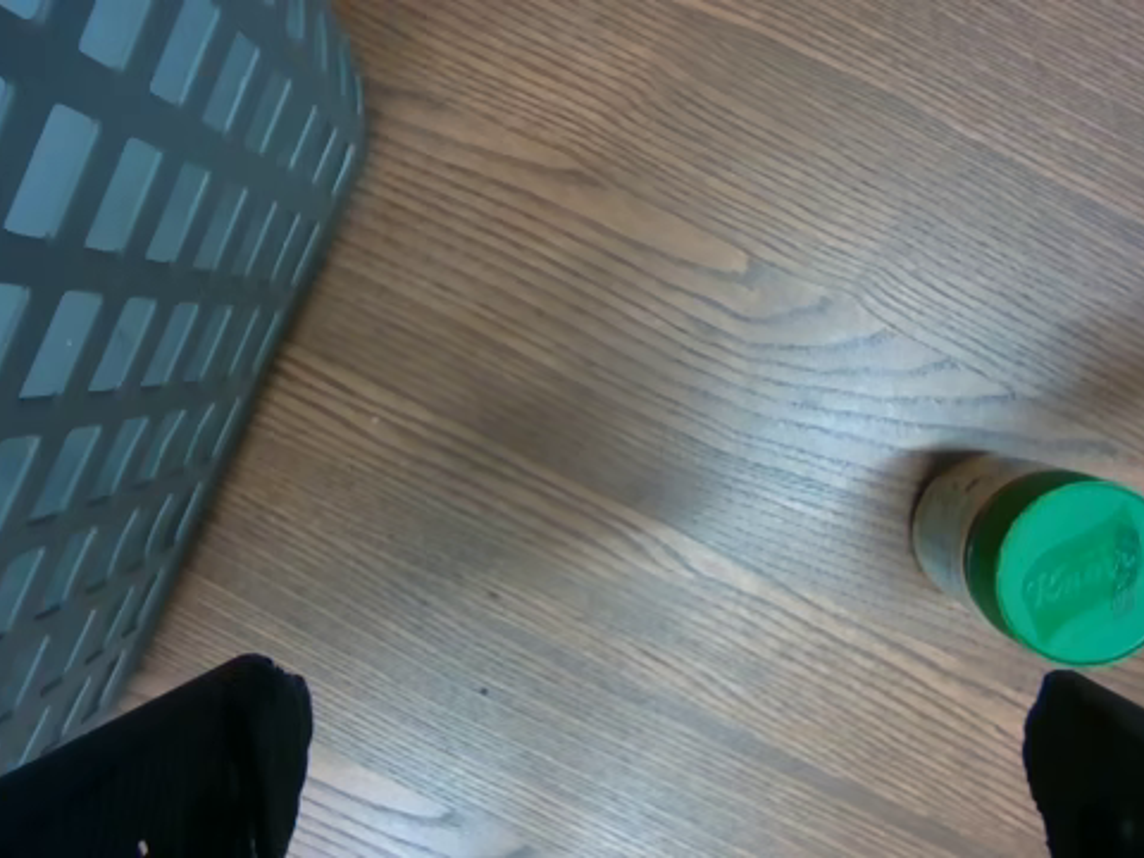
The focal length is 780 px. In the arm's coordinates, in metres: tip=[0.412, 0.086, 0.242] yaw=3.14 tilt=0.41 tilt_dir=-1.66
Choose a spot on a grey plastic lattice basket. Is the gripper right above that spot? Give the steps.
Grey plastic lattice basket: pixel (127, 132)
Spot straight below the gripper: (635, 478)
Error right in the picture ≈ -0.113 m
Error up in the picture ≈ 0.094 m
Picture right, in the arm's axes = (cos(yaw), sin(yaw)) = (cos(3.14), sin(3.14)) = (-1.000, 0.002)
Picture up, in the arm's axes = (-sin(yaw), cos(yaw)) = (-0.002, -1.000)
Move = error right · picture right + error up · picture up = -0.113 · (-1.000, 0.002) + 0.094 · (-0.002, -1.000) = (0.113, -0.094) m
New position = tip + move = (0.412, 0.086) + (0.113, -0.094) = (0.525, -0.008) m
Distance to move = √(0.113² + (-0.094)²) = 0.147 m
Lined up (within 0.02 m)? 0.147 ≥ 0.02, so no
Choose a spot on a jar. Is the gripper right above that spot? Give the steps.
Jar: pixel (1045, 544)
Spot straight below the gripper: (635, 478)
Error right in the picture ≈ 0.138 m
Error up in the picture ≈ -0.012 m
Picture right, in the arm's axes = (cos(yaw), sin(yaw)) = (cos(3.14), sin(3.14)) = (-1.000, 0.002)
Picture up, in the arm's axes = (-sin(yaw), cos(yaw)) = (-0.002, -1.000)
Move = error right · picture right + error up · picture up = 0.138 · (-1.000, 0.002) + (-0.012) · (-0.002, -1.000) = (-0.138, 0.012) m
New position = tip + move = (0.412, 0.086) + (-0.138, 0.012) = (0.274, 0.098) m
Distance to move = √((-0.138)² + 0.012²) = 0.139 m
Lined up (within 0.02 m)? 0.139 ≥ 0.02, so no
